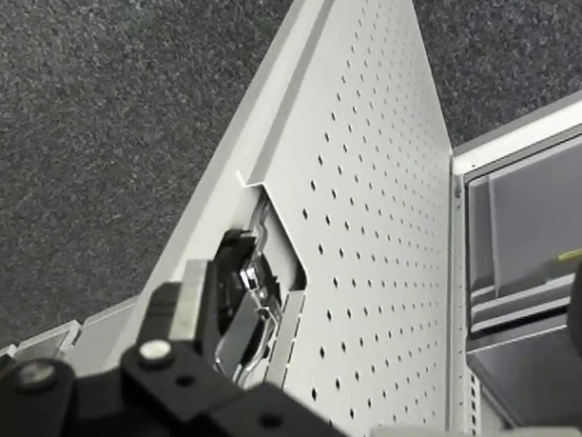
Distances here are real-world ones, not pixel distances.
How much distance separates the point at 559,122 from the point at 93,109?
1.07 meters

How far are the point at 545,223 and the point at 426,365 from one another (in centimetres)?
48.3

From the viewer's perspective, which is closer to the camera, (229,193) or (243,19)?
(229,193)

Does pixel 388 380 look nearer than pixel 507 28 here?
Yes

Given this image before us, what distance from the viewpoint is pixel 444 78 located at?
1.37 metres

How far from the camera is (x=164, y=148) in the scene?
1.64 meters

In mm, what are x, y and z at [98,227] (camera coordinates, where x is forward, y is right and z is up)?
(1869, -560, -25)

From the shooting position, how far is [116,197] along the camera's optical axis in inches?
69.98

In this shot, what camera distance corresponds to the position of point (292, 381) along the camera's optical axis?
1.436ft

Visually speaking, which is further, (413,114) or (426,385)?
(413,114)

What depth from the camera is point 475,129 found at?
4.704 ft

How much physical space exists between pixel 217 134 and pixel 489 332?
807 mm

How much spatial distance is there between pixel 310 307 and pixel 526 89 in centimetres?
103.7

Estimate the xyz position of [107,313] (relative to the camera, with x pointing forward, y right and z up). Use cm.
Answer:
(207.7, -59.0, -30.6)

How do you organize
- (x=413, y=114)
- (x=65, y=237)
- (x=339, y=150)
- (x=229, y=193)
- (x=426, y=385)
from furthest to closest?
(x=65, y=237), (x=413, y=114), (x=426, y=385), (x=339, y=150), (x=229, y=193)

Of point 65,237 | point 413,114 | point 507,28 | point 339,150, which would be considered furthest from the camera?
point 65,237

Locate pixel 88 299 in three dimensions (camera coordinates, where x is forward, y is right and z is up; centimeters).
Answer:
(208.6, -65.5, -26.1)

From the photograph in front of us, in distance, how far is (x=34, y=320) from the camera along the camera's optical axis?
222.7 cm

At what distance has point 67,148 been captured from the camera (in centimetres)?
170.1

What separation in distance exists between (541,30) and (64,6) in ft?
3.33

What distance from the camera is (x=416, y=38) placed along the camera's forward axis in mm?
1214

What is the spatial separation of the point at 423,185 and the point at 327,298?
565 millimetres

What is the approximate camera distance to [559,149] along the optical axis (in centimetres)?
132.4
